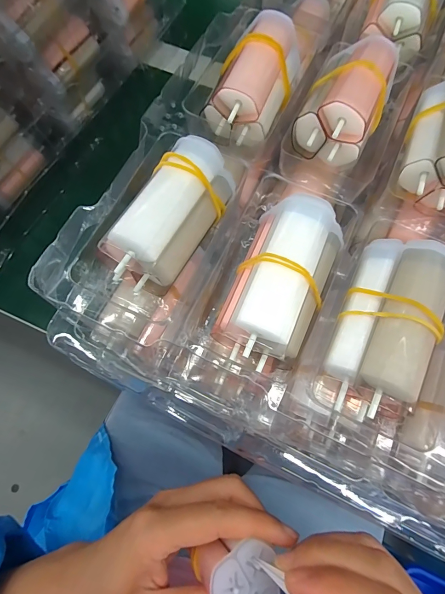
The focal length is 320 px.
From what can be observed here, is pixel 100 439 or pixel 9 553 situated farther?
pixel 100 439

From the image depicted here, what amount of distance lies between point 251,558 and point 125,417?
277mm

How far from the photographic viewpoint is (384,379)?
109 millimetres

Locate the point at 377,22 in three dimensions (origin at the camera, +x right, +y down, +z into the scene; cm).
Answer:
(8.7, -15.3, 18.1)

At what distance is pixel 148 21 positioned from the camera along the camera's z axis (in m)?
0.331

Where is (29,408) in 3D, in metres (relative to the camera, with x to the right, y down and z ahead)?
(-0.488, 0.282, 0.818)

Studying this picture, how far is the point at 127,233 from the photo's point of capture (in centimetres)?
12.2

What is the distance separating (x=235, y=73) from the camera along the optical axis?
153mm

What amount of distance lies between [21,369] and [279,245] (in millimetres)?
887

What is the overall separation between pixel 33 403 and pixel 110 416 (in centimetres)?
54.2

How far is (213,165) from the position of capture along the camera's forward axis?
143mm

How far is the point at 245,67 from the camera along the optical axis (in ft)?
0.507

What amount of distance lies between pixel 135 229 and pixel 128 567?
173mm

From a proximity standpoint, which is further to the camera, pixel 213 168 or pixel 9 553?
pixel 9 553

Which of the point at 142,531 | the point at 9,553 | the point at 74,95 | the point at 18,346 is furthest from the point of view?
the point at 18,346

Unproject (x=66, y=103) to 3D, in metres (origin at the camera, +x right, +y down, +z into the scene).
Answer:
(-0.139, -0.173, 0.289)

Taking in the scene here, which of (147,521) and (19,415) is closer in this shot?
(147,521)

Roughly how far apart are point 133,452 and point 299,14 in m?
0.424

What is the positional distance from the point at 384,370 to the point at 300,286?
40mm

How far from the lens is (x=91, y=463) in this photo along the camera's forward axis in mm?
365

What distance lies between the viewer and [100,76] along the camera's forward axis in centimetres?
31.1

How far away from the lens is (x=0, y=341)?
78.8 cm

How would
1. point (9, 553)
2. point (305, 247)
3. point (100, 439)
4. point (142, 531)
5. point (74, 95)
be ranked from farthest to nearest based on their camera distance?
point (100, 439)
point (74, 95)
point (9, 553)
point (142, 531)
point (305, 247)
